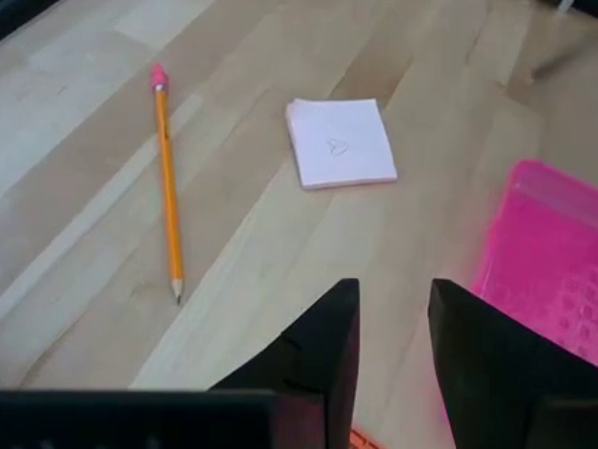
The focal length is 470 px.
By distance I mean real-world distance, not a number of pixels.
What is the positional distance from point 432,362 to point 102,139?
280 mm

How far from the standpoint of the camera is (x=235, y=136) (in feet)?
1.210

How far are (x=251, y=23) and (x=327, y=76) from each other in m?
0.090

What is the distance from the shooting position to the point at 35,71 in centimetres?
37.6

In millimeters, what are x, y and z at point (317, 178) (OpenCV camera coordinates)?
(15, -35, 352)

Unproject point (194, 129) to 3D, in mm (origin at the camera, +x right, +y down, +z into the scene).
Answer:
(-79, -73, 367)

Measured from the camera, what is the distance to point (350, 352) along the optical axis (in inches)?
3.40

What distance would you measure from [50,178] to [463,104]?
343mm

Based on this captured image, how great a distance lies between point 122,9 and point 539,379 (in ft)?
1.507

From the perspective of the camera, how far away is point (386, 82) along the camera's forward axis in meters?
0.422

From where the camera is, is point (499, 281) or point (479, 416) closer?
point (479, 416)

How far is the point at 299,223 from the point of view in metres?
0.337

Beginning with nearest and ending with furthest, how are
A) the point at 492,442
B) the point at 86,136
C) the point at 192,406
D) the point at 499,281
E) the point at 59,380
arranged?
the point at 192,406 → the point at 492,442 → the point at 59,380 → the point at 499,281 → the point at 86,136

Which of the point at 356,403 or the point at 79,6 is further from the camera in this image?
the point at 79,6

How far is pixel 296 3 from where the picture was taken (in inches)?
18.06

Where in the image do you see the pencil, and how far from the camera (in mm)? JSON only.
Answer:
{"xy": [168, 181], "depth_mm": 337}

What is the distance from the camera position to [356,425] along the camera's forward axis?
0.274 metres

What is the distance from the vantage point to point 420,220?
35.1 cm
